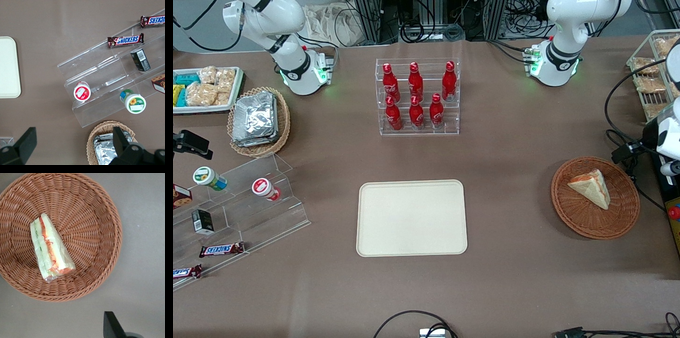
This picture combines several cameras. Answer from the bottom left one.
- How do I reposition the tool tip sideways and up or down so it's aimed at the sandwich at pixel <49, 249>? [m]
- Shift 0.016 m left and 0.031 m up.
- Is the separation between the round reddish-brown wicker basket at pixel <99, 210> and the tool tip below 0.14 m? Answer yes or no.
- no
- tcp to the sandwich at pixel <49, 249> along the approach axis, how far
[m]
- I'd say 0.202 m.
